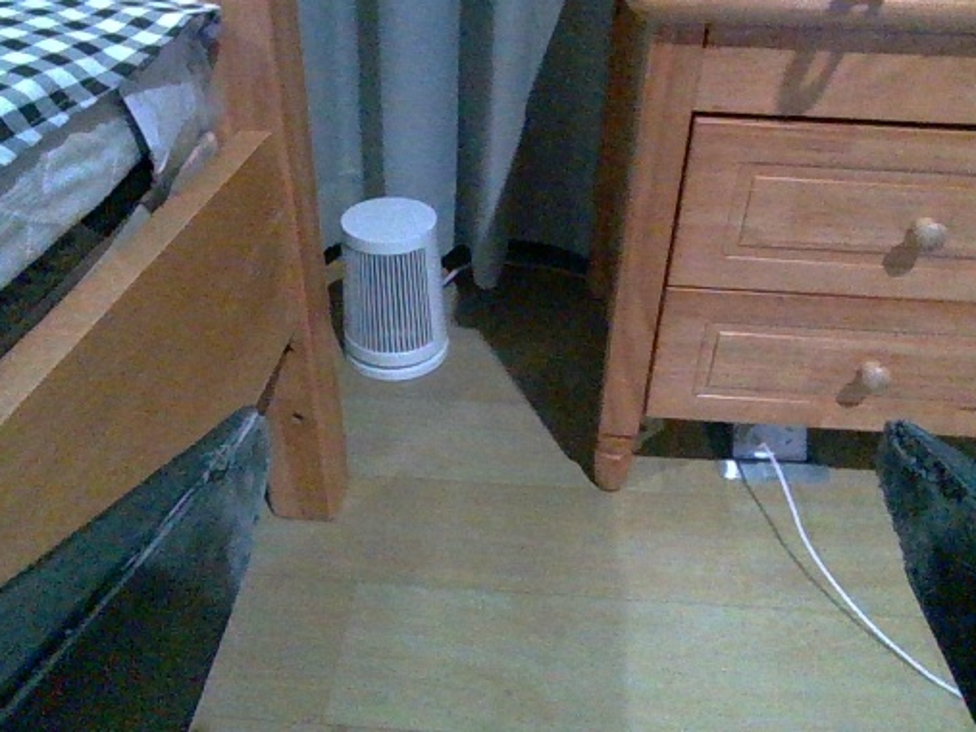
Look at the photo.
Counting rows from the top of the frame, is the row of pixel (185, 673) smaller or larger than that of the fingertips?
larger
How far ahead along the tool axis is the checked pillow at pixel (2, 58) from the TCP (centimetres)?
25.6
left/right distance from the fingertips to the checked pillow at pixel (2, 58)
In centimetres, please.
left by 22.5
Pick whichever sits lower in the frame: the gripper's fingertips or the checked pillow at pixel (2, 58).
the gripper's fingertips
